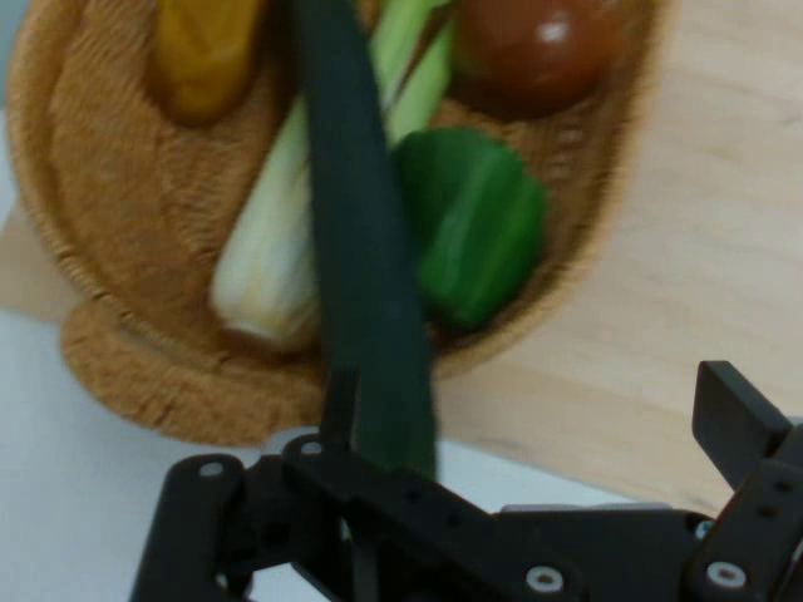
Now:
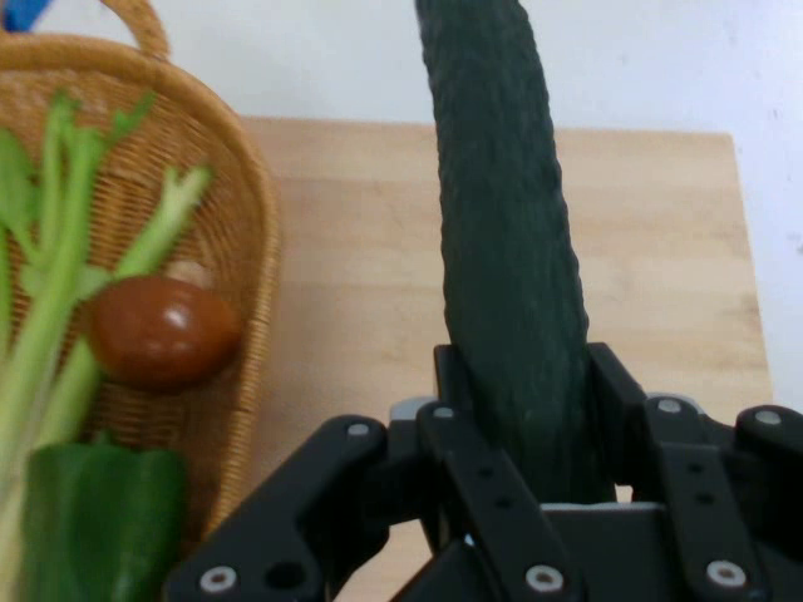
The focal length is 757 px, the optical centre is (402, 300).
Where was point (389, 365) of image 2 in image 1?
[721, 158]
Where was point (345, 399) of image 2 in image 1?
[670, 178]
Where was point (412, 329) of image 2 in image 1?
[749, 130]
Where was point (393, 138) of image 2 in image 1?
out of view
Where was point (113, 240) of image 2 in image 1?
out of view
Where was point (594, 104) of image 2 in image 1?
out of view
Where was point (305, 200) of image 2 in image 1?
out of view
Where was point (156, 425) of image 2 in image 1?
hidden
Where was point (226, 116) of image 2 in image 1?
out of view
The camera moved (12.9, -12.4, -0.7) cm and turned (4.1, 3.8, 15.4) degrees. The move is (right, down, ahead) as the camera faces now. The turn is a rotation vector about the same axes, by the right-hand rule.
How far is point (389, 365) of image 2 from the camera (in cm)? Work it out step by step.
In image 1: (721, 158)
Lens distortion: small
With the camera's turn undone = (721, 158) rotated by (-4.1, -3.8, -15.4) degrees = (620, 146)
Shift in x = 620 - 389 = 231 px
Pixels from centre = 620 - 402 = 218 px
Depth = (focal length * move right - pixels from centre * move ahead) / shift = (757 * 12.9 - 218 * (-0.7)) / 231 = (9765.3 - (-152.6)) / 231 = 9917.9 / 231 = 42.9 cm
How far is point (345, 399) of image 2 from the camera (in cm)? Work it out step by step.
In image 1: (670, 178)
Lens distortion: small
With the camera's turn undone = (670, 178) rotated by (-4.1, -3.8, -15.4) degrees = (579, 176)
Shift in x = 579 - 345 = 234 px
Pixels from centre = 579 - 402 = 177 px
Depth = (focal length * move right - pixels from centre * move ahead) / shift = (757 * 12.9 - 177 * (-0.7)) / 234 = (9765.3 - (-123.9)) / 234 = 9889.2 / 234 = 42.3 cm
